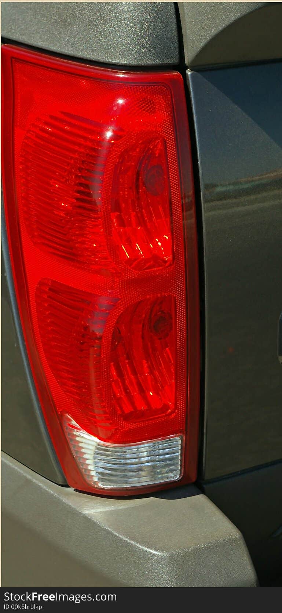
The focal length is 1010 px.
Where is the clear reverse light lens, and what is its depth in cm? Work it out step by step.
Pixel: (124, 460)
Endpoints: (73, 452), (180, 467)
Size in the image = sqrt((180 - 73)**2 + (467 - 452)**2) = 108 px
Actual size ~ 11.5 cm
Depth = focal length * actual size / size in the image = 1010 * 11.5 / 108 = 107.5 cm
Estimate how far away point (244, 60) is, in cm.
100.0
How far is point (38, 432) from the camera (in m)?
1.10
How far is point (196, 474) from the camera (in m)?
1.09
